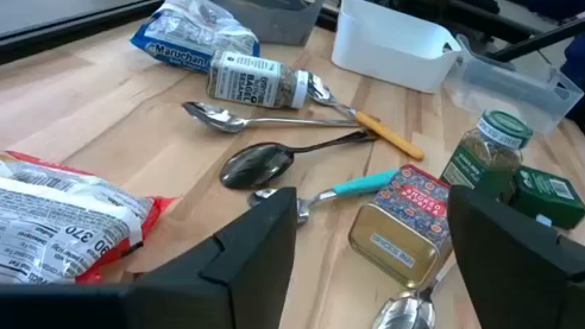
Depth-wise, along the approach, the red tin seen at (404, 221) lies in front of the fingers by 142 millimeters.
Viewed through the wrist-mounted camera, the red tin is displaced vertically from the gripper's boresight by 97 millimeters down.
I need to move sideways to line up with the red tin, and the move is 36 millimeters right.
